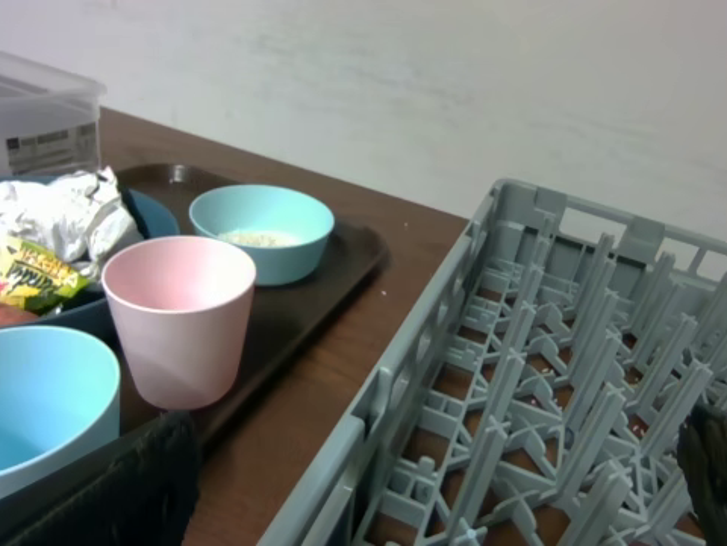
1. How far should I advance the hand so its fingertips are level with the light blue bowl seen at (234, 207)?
36.4cm
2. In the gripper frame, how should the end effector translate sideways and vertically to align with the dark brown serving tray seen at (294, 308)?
left 11.2cm; down 12.2cm
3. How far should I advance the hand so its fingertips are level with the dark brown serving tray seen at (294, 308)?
27.7cm
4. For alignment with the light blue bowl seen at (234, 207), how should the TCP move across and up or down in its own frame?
left 18.4cm; down 6.4cm
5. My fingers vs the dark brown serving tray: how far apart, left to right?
left 11.2cm
